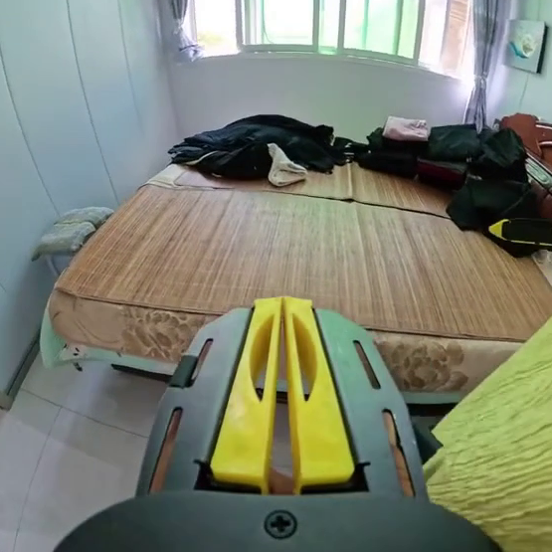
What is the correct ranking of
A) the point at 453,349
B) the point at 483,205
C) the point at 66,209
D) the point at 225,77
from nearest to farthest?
the point at 453,349, the point at 483,205, the point at 66,209, the point at 225,77

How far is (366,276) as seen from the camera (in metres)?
0.847

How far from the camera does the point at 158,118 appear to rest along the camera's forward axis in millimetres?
2154

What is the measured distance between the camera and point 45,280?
47.38 inches

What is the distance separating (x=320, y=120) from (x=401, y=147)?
1120 mm

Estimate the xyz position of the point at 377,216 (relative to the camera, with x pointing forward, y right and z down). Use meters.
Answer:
(1.114, 0.419, -0.254)

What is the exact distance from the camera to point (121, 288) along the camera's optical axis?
779 mm

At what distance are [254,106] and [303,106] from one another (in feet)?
1.433

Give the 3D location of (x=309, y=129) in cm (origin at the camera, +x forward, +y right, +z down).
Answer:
(151.7, 19.1, -85.3)

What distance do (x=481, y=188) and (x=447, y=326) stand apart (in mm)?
869

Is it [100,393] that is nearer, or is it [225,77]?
[100,393]

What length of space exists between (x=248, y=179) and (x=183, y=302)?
81.6cm

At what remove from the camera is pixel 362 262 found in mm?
900

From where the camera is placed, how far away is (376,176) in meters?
1.419

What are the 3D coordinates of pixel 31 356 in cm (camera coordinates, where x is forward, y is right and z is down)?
(110.4, -130.0, 38.5)

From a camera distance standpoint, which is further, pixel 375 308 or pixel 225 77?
pixel 225 77

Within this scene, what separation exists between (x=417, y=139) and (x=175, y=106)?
2161 mm

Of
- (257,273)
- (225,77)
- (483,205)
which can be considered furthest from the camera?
(225,77)

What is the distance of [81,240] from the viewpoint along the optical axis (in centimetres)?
107.7

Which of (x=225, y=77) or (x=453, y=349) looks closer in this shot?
(x=453, y=349)

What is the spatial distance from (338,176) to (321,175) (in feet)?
0.287

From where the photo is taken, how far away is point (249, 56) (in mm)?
2000

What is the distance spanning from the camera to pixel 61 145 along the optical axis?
4.005ft
